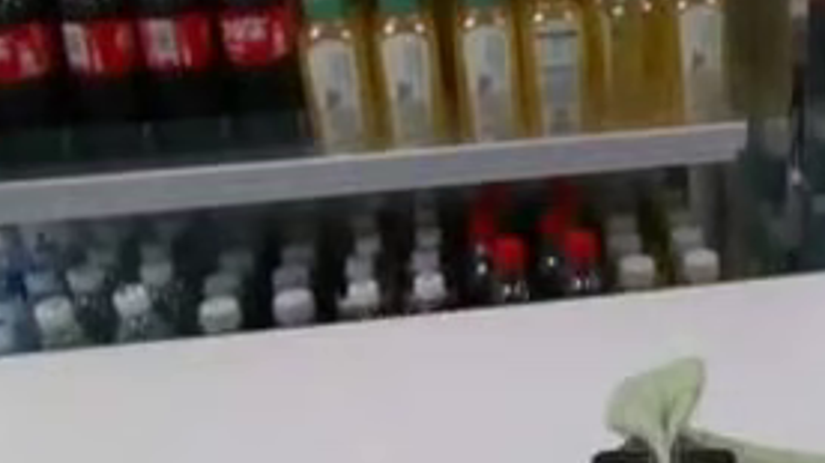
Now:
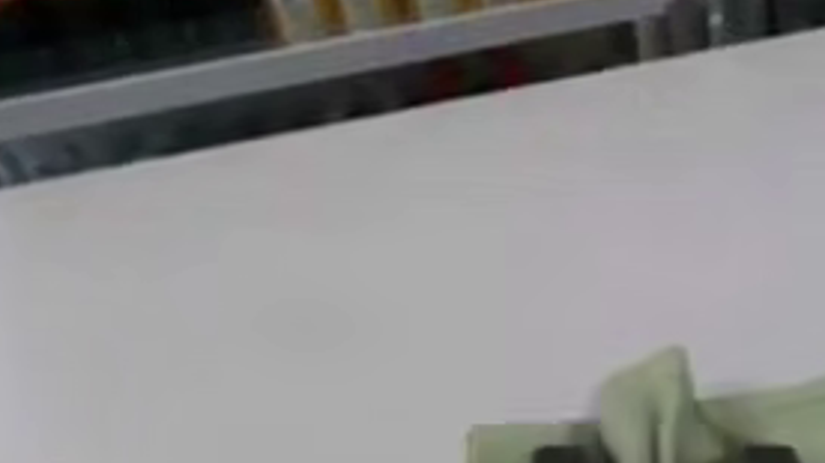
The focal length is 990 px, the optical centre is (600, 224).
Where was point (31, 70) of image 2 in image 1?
[45, 152]
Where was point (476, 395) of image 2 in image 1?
out of view
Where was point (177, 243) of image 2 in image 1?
out of view
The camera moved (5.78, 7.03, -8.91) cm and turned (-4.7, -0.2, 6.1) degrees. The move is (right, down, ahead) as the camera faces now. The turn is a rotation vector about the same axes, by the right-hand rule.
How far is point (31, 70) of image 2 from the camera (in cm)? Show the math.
In image 1: (45, 152)
Lens distortion: small
Corrected for the turn = (45, 152) rotated by (4.7, 0.2, -6.1) degrees = (37, 130)
Parallax in y = 130 − 70 = 60 px
Pixels from centre = 130 − 224 = -94 px
Depth = (focal length × move down − pixels from centre × move ahead) ÷ parallax = (990 × 7.03 − (-94) × (-8.91)) ÷ 60 = (6959.7 − 837.54) ÷ 60 = 6122.16 ÷ 60 = 102.0 cm
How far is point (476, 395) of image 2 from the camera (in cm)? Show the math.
In image 1: out of view, so can't triangulate
Estimated depth ≈ 30.8 cm
